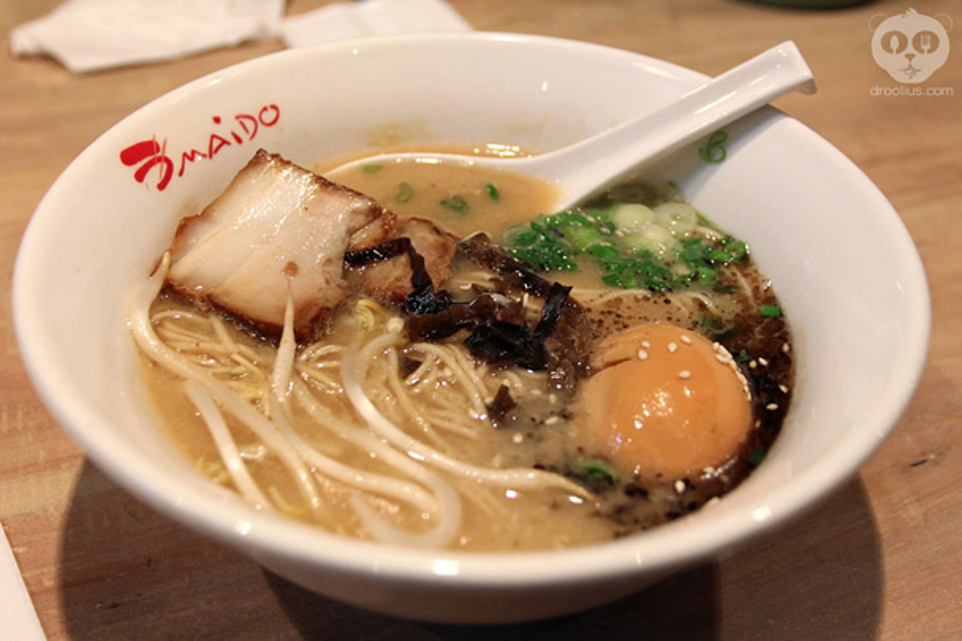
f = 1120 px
In this image, is the chashu pork slice seen at <274, 244> narrower than 13 cm?
Options: Yes | No
Answer: Yes
What is the Euclidean distance between the soft boiled egg seen at <665, 401> and the chashu pork slice seen at <274, 244>?
Options: 6.9 cm | 10.5 cm | 4.5 cm | 3.0 cm
Answer: 10.5 cm
depth from camera for the chashu pork slice seen at <274, 244>
Options: 28.1 cm | 46.4 cm
Answer: 28.1 cm
What does the soft boiled egg measure across?
Options: 1.2 cm | 2.2 cm | 3.8 cm
Answer: 3.8 cm
